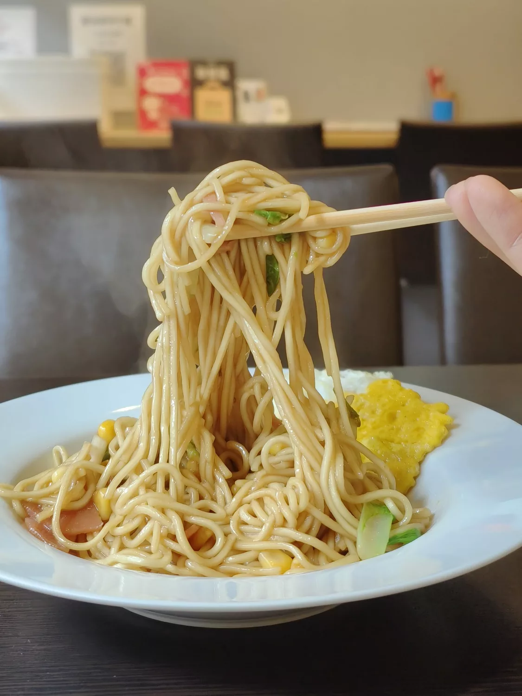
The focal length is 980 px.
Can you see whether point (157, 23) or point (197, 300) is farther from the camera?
point (157, 23)
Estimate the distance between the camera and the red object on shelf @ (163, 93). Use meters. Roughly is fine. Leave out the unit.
2.4
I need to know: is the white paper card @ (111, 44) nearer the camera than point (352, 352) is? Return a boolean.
false
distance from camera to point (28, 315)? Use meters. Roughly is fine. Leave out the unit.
1.3
